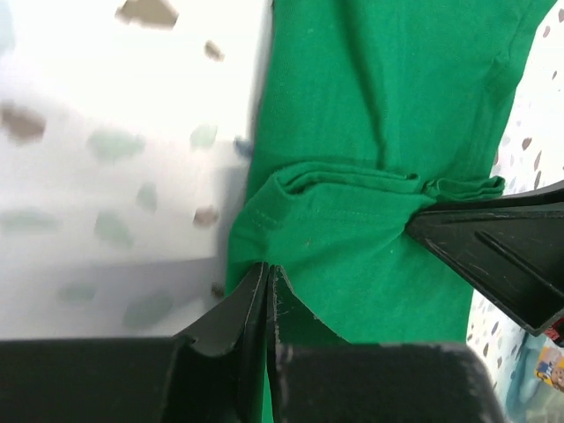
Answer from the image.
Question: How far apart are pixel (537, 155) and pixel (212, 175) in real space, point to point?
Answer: Just about 334 mm.

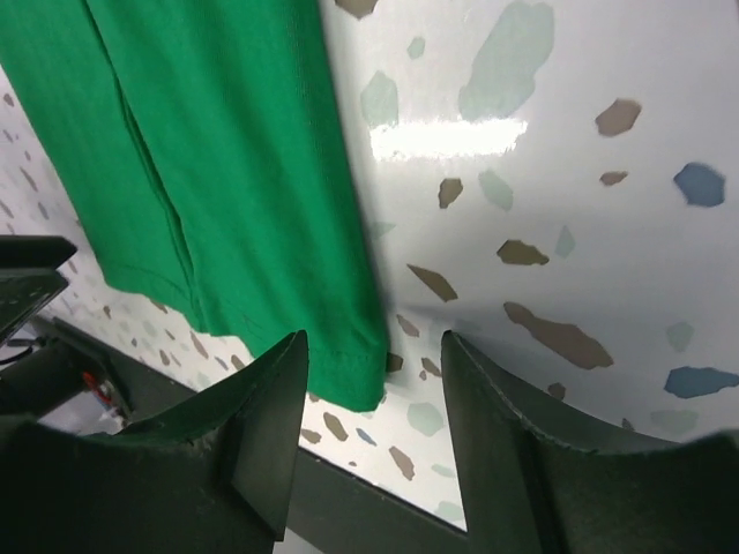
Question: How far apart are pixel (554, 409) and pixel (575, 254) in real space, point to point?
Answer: Just about 44 mm.

